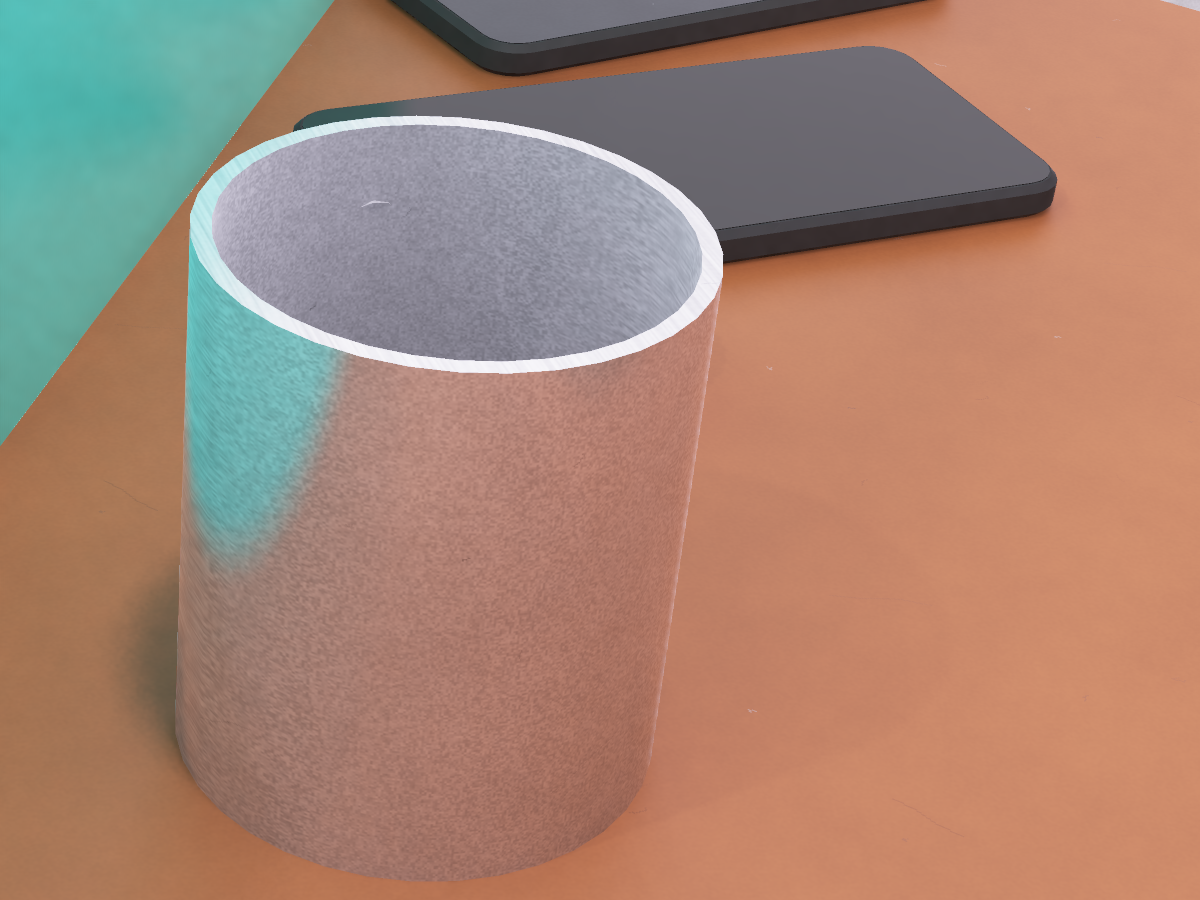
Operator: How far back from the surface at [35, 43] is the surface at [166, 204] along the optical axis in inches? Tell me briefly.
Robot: Close to 3.7 in.
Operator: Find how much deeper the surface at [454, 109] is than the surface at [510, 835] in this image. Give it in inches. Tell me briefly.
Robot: Something like 7.9 in.
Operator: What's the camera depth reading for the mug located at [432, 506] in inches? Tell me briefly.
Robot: Close to 14.4 in.
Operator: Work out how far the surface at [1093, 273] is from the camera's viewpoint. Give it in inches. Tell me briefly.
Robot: 23.0 in, roughly.
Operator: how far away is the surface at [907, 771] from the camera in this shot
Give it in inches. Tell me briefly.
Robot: 17.1 in.
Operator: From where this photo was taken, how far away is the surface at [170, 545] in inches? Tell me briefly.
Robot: It's about 18.3 in away.
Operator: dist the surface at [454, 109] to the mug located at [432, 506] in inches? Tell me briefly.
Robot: Roughly 9.8 in.
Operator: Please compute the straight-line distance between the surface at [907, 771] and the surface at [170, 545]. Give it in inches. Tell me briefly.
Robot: Just about 5.1 in.
